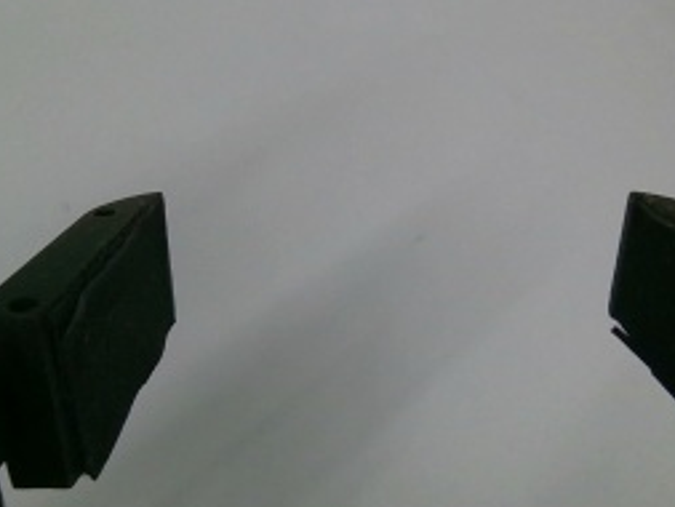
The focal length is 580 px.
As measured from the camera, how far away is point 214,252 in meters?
0.182

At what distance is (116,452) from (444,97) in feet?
0.539

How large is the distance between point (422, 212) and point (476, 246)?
22 millimetres

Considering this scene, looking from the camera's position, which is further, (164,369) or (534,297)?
(534,297)

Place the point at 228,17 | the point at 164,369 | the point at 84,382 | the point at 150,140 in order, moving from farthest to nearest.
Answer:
the point at 228,17, the point at 150,140, the point at 164,369, the point at 84,382

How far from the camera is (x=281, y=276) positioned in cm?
18.3

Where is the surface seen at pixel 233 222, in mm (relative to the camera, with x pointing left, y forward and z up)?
(33, 187, 10)

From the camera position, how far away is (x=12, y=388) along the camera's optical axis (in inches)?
2.73

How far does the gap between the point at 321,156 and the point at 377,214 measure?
2.9 cm

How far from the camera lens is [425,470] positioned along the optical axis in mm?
170

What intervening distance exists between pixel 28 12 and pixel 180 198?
0.088m

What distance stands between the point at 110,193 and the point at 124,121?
0.088 ft

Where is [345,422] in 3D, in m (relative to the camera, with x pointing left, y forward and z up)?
(-0.003, 0.171, -0.049)

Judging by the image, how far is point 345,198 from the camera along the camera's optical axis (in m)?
0.197

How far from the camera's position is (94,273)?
0.253 feet

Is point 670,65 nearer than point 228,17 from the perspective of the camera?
No

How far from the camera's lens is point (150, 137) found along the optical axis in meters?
0.192

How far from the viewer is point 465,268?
0.645 feet

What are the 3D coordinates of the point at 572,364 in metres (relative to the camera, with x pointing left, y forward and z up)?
(-0.078, 0.192, -0.037)

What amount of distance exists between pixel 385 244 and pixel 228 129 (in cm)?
6.7

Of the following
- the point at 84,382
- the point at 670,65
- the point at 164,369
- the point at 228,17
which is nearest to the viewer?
the point at 84,382

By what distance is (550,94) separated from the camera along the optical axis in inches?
9.18

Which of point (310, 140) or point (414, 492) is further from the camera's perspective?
point (310, 140)
